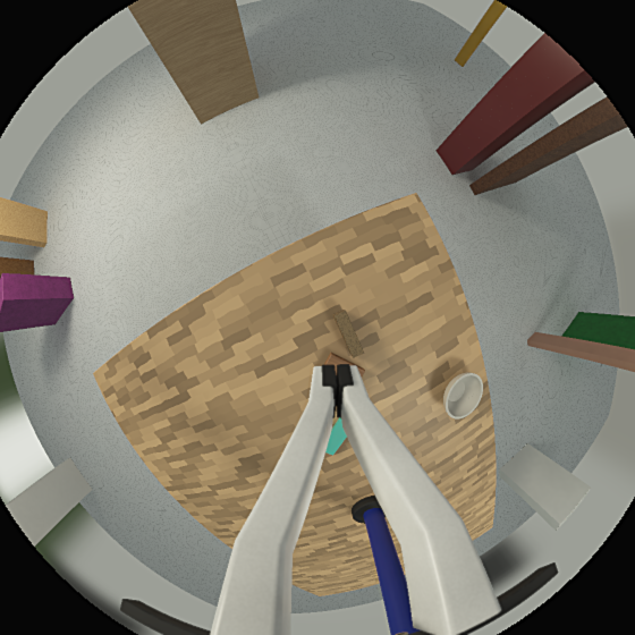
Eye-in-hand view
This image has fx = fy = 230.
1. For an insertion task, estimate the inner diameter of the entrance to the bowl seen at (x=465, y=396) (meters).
0.078
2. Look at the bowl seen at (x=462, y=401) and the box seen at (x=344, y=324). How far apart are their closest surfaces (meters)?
0.165
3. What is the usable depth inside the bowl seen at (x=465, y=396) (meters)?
0.030
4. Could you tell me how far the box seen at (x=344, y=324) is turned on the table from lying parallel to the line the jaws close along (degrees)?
66
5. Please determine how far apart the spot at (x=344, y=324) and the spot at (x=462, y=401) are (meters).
0.279
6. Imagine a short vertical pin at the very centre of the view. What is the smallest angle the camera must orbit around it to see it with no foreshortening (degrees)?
86
